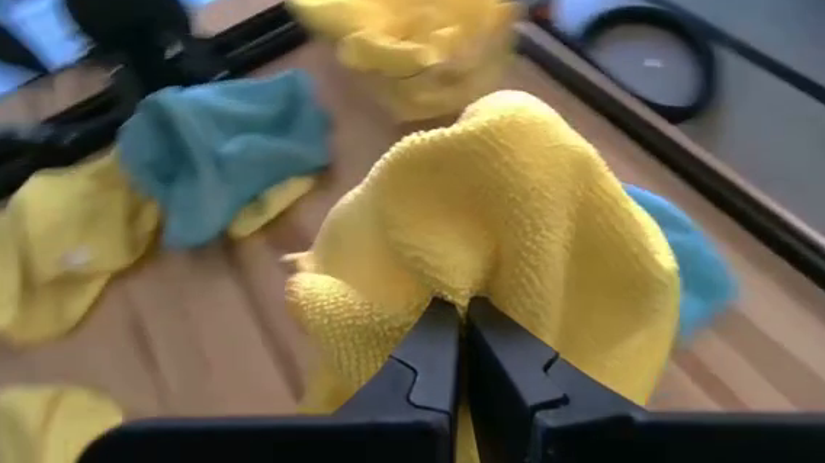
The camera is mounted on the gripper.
(1) Figure out the length of the light blue towel at column 220, row 140.
Solution: 0.207 metres.
(2) Give an estimate of the distance between the light blue towel at column 220, row 140 and the yellow towel at column 71, row 231.
Solution: 0.160 metres.
(3) Quick one: is the light blue towel at column 220, row 140 under 0.3 metres wide? (yes/no)
Solution: Yes.
(4) If you measured from the camera, would the cloth at column 50, row 418 or the yellow towel at column 71, row 231 be closer?
Solution: The cloth.
(5) Tell me how far into the scene the light blue towel at column 220, row 140 sits, measured from the camera.
Solution: 0.442 metres.
